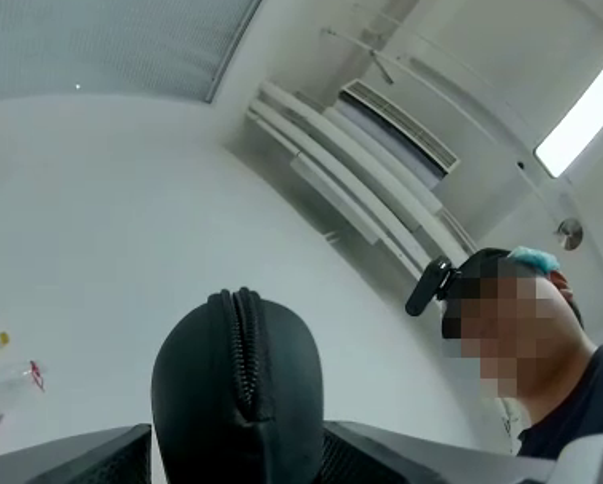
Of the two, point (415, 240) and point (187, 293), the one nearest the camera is point (187, 293).
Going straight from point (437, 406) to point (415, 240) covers 102 cm.
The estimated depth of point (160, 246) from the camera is 79 cm.
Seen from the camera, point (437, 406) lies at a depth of 118 cm.
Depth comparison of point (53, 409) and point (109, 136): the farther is point (109, 136).
